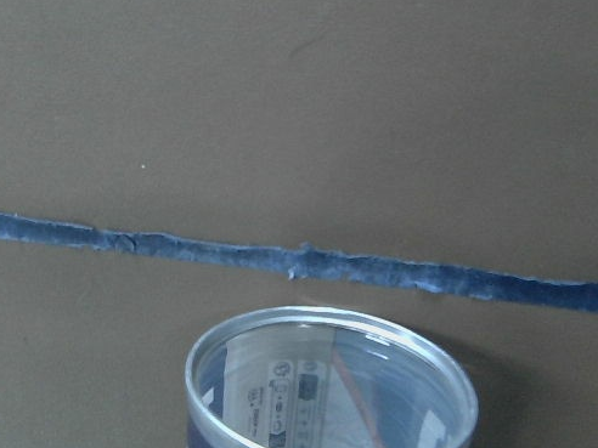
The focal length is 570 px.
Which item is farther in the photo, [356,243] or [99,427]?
[99,427]

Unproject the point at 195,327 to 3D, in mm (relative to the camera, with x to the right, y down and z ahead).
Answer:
(-36, 36, 193)

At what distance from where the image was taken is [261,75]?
0.547ft

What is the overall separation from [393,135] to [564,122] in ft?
0.155

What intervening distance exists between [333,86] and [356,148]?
1.9 centimetres

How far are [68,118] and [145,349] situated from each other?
0.083 metres

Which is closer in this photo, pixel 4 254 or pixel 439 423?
pixel 439 423

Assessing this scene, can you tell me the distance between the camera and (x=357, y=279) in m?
0.181

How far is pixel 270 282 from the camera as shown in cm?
18.5

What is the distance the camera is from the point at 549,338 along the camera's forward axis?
0.180 metres

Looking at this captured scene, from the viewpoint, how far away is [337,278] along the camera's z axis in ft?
0.597

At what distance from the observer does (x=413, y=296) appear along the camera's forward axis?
7.12 inches

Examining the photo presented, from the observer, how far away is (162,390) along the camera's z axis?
202mm

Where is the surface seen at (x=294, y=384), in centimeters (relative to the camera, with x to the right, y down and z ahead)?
(-0.1, 5.3, 18.8)

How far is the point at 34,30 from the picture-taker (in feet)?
0.560

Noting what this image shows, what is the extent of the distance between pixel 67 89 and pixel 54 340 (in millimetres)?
90

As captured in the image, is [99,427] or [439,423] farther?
[99,427]

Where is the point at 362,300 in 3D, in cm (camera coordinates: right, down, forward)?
(2.1, 2.5, 18.3)

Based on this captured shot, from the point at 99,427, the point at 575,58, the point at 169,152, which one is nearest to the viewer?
the point at 575,58

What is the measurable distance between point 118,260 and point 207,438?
0.078m

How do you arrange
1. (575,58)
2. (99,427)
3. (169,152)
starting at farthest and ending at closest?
(99,427) → (169,152) → (575,58)

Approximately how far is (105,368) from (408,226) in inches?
4.70

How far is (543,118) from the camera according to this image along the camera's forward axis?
162 millimetres
